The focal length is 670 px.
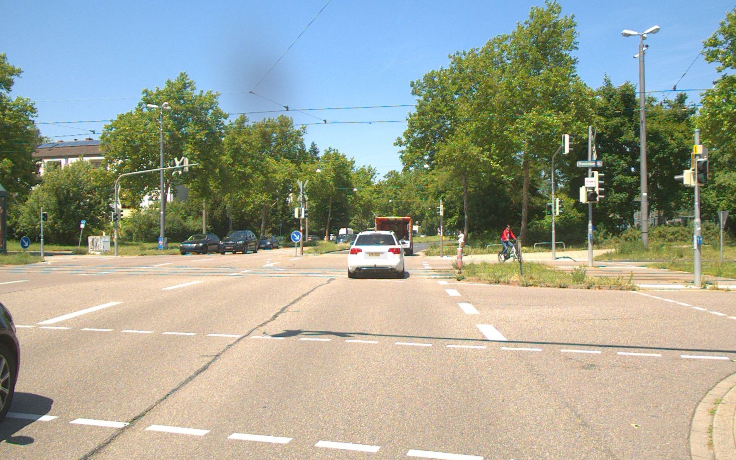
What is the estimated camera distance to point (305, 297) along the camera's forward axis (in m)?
14.7

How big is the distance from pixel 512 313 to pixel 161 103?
51.8 metres

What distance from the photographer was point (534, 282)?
55.2 feet

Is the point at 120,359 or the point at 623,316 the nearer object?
the point at 120,359

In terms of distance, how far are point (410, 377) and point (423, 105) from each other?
45007 millimetres

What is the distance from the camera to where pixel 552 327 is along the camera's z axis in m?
9.90

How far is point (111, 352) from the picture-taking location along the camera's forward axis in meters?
8.52

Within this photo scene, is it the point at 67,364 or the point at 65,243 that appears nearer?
the point at 67,364

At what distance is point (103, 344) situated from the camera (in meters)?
8.96

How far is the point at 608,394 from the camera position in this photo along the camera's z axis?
6.13 meters

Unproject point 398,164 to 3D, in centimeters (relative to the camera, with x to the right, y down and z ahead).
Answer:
(235, -479, 5167)

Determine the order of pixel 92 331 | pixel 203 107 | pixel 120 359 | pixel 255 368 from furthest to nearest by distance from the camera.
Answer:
pixel 203 107 → pixel 92 331 → pixel 120 359 → pixel 255 368

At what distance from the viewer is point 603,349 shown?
823cm

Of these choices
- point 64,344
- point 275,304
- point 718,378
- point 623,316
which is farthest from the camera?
point 275,304

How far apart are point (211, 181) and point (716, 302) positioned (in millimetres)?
57203

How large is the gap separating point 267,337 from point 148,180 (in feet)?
160

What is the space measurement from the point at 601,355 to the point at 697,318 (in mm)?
3649

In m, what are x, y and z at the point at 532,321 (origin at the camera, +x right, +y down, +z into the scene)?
(2.61, 1.39, 10.64)

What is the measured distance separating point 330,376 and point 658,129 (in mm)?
41964

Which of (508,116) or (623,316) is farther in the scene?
(508,116)

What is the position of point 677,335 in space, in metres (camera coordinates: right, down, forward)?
(4.24, 1.37, 9.10)

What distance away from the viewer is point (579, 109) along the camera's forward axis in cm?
4114

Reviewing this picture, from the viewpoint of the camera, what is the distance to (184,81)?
58030 mm
